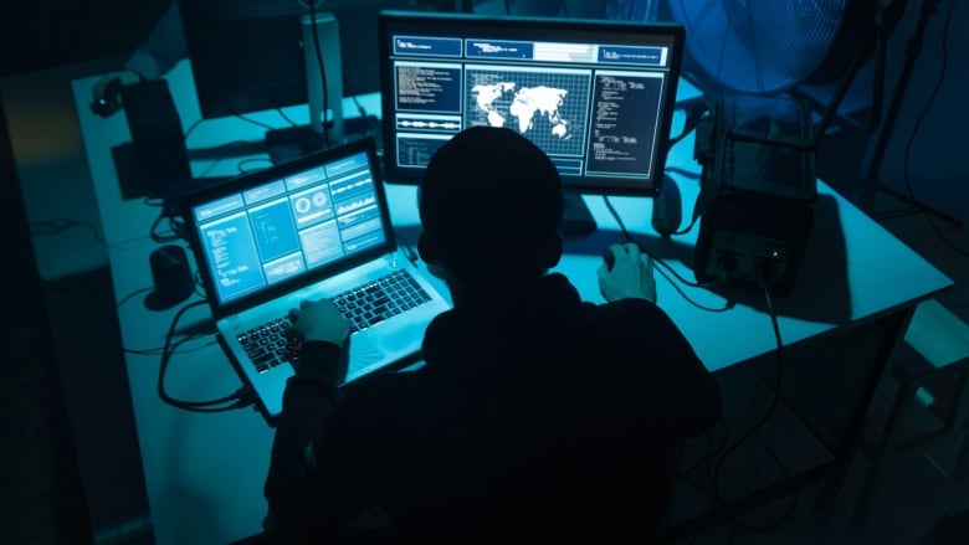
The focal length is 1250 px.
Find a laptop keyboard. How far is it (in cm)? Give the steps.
Location: (348, 304)
Edges: (246, 351), (418, 284)
Size in the image = sqrt((418 - 246)^2 + (351 - 284)^2) = 185 px
Physical size ≈ 30.3 cm
Distance = focal length * physical size / size in the image = 1250 * 30.3 / 185 = 204.7 cm
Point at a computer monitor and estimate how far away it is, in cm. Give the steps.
Location: (534, 93)
Edges: (380, 73), (671, 113)
Size in the image = sqrt((671 - 380)^2 + (113 - 73)^2) = 294 px
Physical size ≈ 50.0 cm
Distance = focal length * physical size / size in the image = 1250 * 50.0 / 294 = 212.6 cm
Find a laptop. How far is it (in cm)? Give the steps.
Location: (308, 262)
Edges: (199, 190), (420, 342)
Size in the image = sqrt((420 - 199)^2 + (342 - 190)^2) = 268 px
Physical size ≈ 43.9 cm
Distance = focal length * physical size / size in the image = 1250 * 43.9 / 268 = 204.8 cm
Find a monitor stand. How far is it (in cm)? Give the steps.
Location: (313, 139)
Edges: (266, 148), (379, 122)
Size in the image = sqrt((379 - 266)^2 + (148 - 122)^2) = 116 px
Physical size ≈ 23.3 cm
Distance = focal length * physical size / size in the image = 1250 * 23.3 / 116 = 251.1 cm
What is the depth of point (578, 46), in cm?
208.4
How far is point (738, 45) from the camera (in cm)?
238.4
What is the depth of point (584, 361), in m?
1.612
